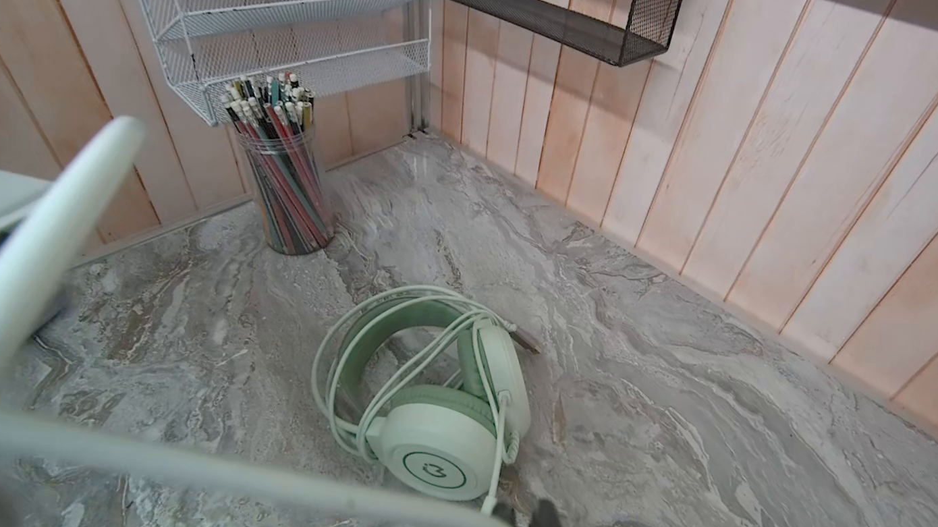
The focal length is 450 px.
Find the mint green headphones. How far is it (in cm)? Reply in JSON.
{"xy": [432, 431], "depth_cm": 32.8}
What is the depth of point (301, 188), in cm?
53.8
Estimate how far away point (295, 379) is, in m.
0.45
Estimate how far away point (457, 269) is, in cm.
59.4
